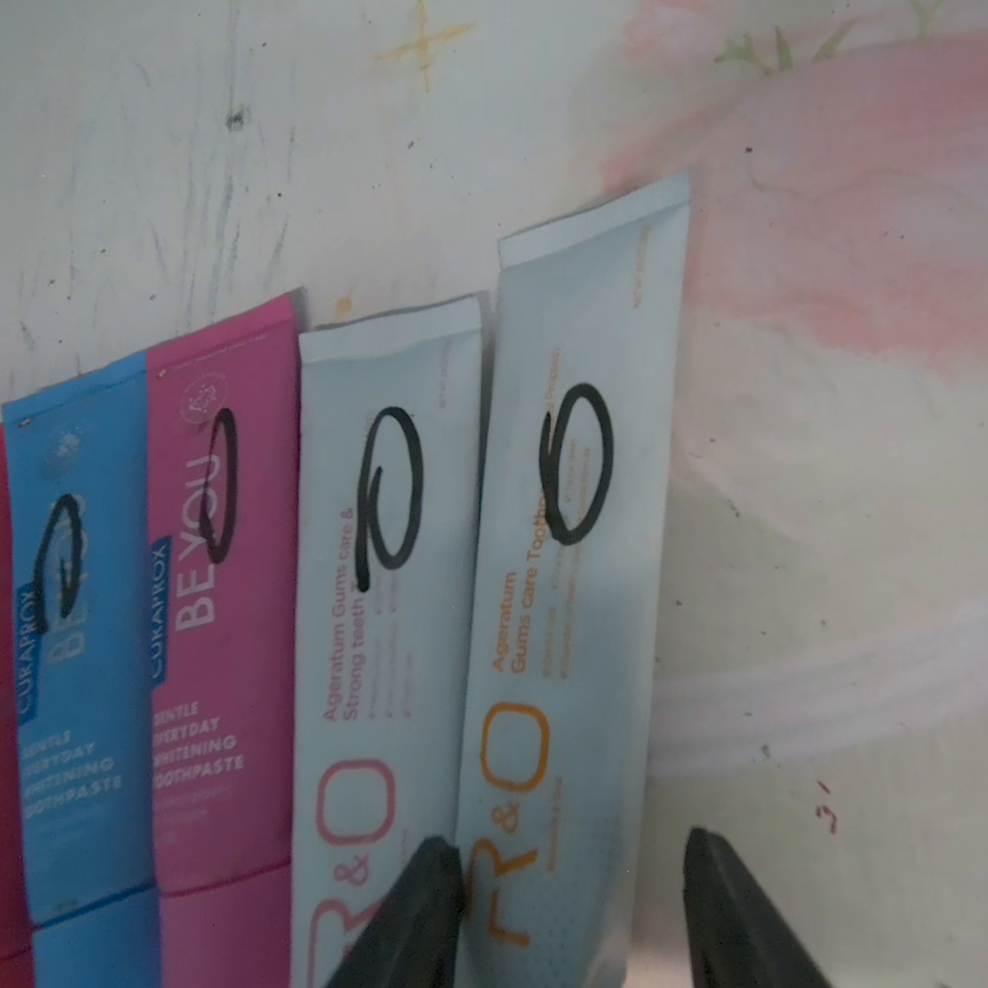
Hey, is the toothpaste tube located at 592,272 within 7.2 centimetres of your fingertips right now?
no
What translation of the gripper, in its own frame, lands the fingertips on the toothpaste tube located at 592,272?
0.4 centimetres right, 7.7 centimetres up, 7.4 centimetres forward
